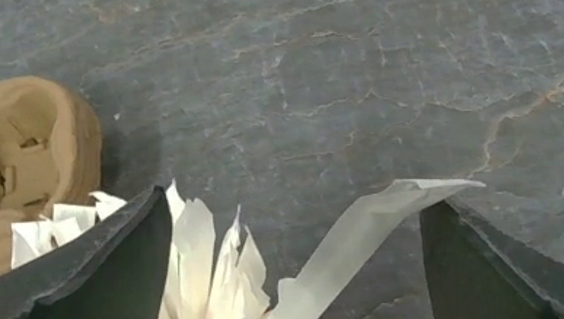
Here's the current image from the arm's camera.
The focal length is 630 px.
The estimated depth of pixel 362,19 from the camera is 46.4 cm.
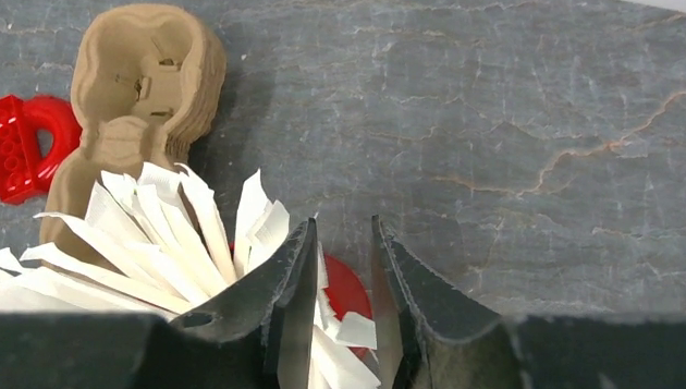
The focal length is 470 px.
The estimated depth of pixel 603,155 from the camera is 35.2 cm.
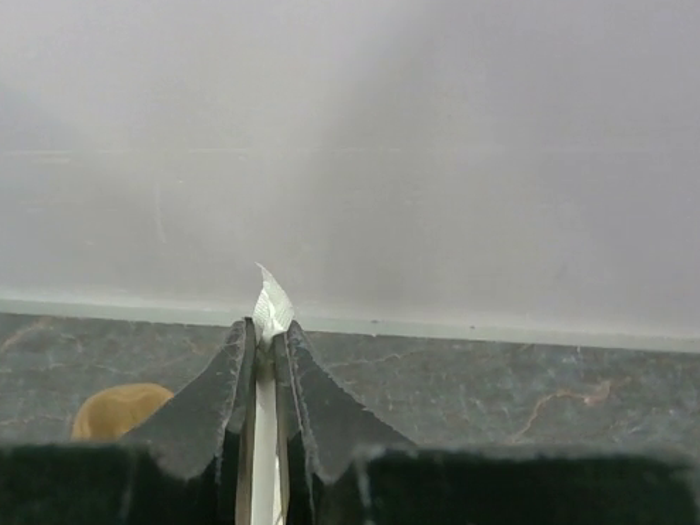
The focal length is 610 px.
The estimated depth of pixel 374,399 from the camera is 64.3 cm.
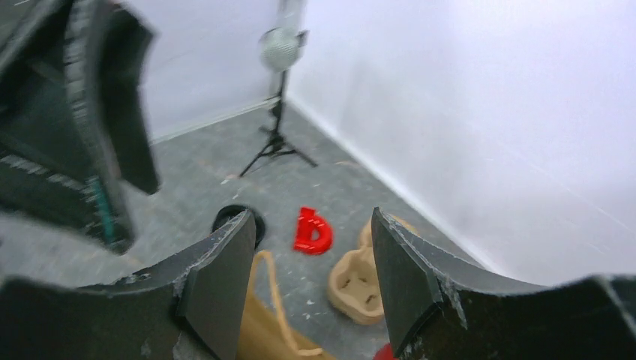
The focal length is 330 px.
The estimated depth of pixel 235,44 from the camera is 81.5 cm.
